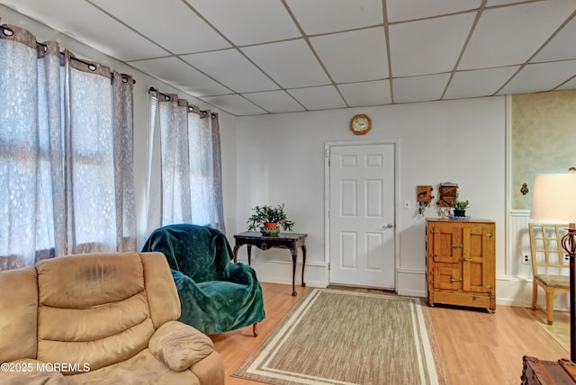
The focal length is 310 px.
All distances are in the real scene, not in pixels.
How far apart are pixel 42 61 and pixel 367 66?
253 centimetres

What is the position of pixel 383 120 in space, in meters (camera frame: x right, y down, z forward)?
(1.30, -0.97, 4.21)

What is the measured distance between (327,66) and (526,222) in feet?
9.86

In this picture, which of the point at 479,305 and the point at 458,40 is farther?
the point at 479,305

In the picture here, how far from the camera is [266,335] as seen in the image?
2928mm

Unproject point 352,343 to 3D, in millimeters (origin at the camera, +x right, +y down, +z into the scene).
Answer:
(572, 1340, 2760)

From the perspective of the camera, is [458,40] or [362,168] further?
[362,168]

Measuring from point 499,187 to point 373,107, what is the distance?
186cm

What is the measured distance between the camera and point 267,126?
473 centimetres

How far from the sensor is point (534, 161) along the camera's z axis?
365 cm

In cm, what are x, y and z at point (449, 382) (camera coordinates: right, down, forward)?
(114, 134, 219)

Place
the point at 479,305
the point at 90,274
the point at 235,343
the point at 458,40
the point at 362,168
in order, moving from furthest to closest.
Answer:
the point at 362,168 > the point at 479,305 > the point at 235,343 > the point at 458,40 > the point at 90,274

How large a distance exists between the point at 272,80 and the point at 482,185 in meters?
2.86

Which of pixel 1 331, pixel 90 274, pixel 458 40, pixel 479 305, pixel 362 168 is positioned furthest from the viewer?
pixel 362 168

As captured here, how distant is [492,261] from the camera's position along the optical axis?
3.45m

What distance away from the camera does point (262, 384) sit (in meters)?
2.18

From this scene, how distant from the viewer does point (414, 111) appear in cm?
409

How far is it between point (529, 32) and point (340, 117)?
2375 mm

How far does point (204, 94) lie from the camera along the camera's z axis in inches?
148

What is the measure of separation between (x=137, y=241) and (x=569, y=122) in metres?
4.83

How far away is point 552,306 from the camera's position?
3.16 metres

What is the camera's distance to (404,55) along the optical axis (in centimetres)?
262
